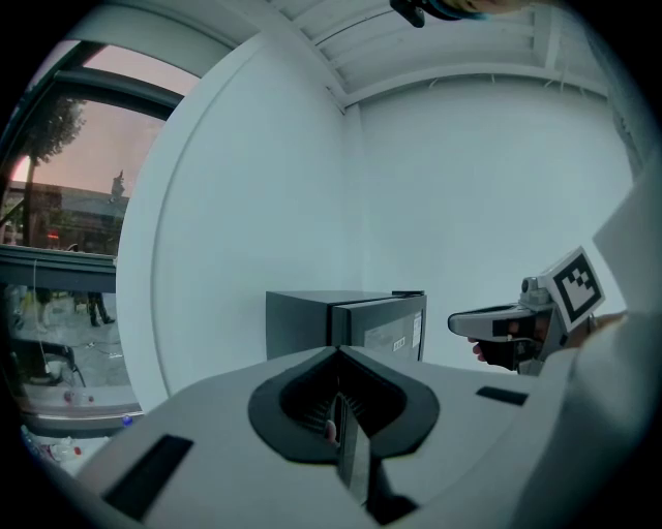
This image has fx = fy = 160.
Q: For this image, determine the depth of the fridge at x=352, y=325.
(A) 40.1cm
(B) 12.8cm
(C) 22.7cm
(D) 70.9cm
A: (C) 22.7cm
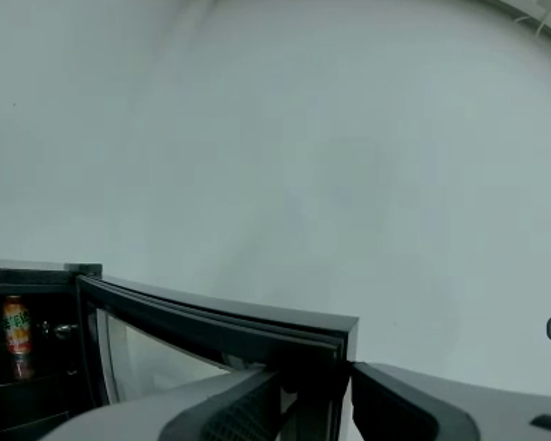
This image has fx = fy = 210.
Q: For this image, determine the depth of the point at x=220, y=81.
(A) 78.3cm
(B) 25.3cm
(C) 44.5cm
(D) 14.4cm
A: (A) 78.3cm
